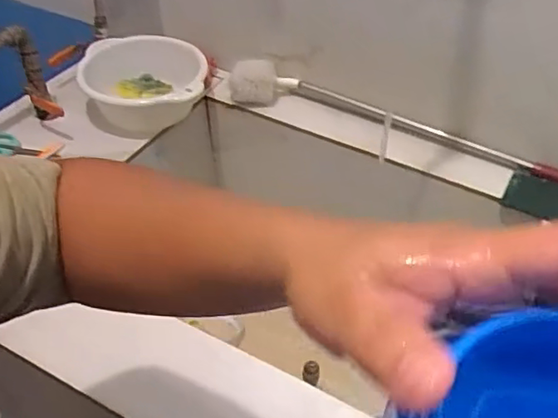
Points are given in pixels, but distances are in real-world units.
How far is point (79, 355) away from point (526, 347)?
533 millimetres

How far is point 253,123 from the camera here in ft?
3.415

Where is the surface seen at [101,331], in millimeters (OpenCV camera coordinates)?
(-201, 139, 676)

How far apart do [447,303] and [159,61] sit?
2.949 feet

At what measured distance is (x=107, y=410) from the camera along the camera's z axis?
0.630 metres

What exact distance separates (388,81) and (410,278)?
834mm

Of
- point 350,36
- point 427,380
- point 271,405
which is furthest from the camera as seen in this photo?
point 350,36

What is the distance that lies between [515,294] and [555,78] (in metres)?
0.832

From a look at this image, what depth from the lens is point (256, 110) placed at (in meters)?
1.021

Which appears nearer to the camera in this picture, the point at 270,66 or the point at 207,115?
the point at 270,66

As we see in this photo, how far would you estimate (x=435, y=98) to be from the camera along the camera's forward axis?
1020mm

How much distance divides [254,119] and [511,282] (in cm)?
84.1

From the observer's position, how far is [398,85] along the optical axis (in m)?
1.016

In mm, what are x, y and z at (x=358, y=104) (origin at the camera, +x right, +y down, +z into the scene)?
(136, -179, 1023)

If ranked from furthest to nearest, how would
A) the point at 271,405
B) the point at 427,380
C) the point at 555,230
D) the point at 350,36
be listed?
the point at 350,36 > the point at 271,405 > the point at 555,230 > the point at 427,380

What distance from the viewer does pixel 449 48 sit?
3.072ft

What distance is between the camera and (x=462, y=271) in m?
0.224

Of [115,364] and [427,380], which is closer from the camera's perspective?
[427,380]

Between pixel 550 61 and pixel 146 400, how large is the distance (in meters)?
0.770

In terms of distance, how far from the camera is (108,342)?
0.671 meters

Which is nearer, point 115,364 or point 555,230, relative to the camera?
point 555,230

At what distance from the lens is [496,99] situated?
3.229 feet

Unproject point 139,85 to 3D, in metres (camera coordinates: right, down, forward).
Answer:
(-0.241, -0.212, 1.026)
